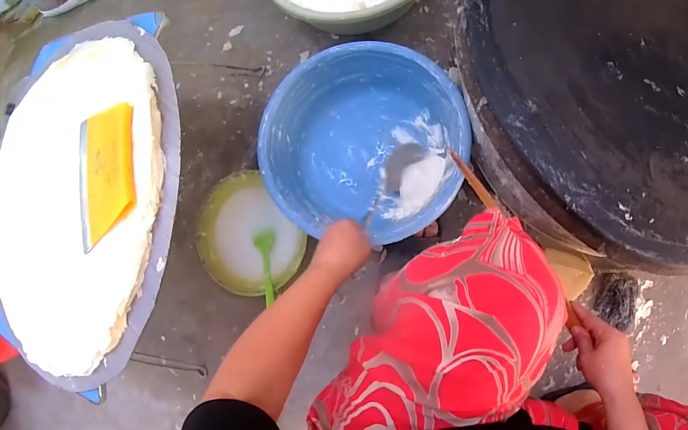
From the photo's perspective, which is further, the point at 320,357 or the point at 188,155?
the point at 188,155

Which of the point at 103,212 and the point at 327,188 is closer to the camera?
the point at 103,212

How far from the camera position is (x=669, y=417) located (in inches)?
11.32

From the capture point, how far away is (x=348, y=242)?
47.2 cm

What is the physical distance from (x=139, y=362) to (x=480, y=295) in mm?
854

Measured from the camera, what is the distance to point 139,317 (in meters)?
0.417

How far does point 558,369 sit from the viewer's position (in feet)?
2.055

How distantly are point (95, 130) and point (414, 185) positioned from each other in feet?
1.773

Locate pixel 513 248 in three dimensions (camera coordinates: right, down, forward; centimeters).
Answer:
(13.1, 2.5, 27.2)

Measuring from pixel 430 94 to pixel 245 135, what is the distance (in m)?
0.387

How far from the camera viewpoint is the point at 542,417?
326 mm

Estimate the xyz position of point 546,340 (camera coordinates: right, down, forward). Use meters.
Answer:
(0.152, 0.094, 0.245)

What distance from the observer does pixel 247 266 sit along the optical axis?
692 millimetres

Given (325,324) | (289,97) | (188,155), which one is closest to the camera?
(289,97)

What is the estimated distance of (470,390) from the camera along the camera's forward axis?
0.865 ft

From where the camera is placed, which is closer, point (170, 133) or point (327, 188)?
point (170, 133)

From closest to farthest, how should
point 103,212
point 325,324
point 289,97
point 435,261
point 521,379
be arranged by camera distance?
point 521,379, point 435,261, point 103,212, point 289,97, point 325,324

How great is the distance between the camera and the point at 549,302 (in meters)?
0.242

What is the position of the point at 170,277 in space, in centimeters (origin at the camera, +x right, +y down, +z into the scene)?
(-40.6, 13.2, 80.6)

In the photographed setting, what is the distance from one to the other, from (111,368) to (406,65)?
65.8cm

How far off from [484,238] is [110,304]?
0.440m

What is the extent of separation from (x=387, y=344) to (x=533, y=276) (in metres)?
0.148

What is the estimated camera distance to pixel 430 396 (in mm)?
282
